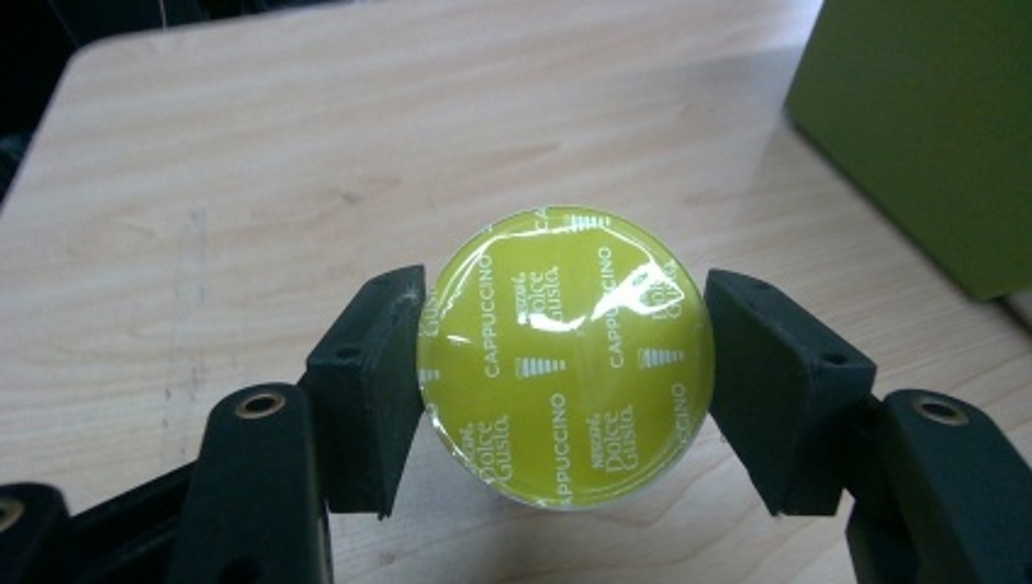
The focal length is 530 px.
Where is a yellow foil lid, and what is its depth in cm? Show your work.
Pixel: (568, 334)
Endpoints: (419, 357), (711, 357)
Apparent size = 711 - 419 = 292 px
Actual size: about 5.1 cm
Distance from the camera = focal length * actual size / apparent size = 530 * 5.1 / 292 = 9.3 cm
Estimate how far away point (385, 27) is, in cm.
32.4
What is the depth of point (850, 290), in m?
0.181
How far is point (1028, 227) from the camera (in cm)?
15.5
